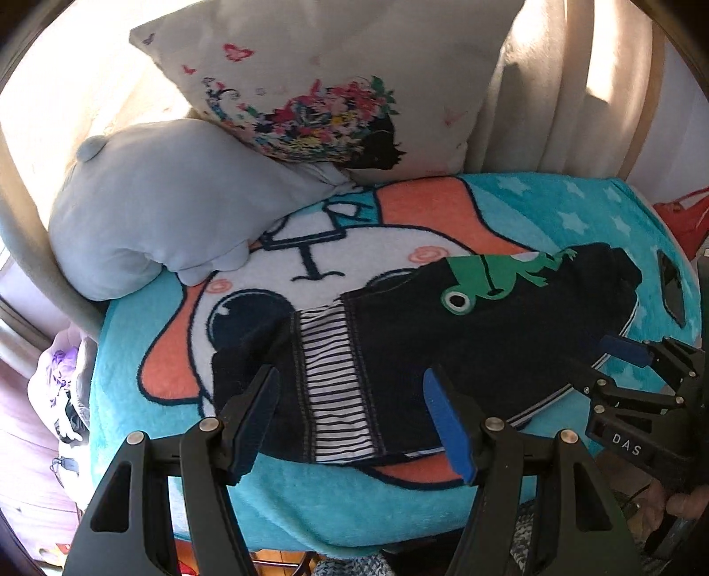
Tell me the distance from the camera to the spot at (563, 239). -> Around 0.290m
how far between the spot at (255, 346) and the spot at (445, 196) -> Around 0.299m
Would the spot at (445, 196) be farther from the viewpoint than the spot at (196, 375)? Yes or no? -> Yes
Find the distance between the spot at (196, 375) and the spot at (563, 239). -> Around 0.486m
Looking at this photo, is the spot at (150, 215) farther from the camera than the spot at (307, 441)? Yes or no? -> Yes
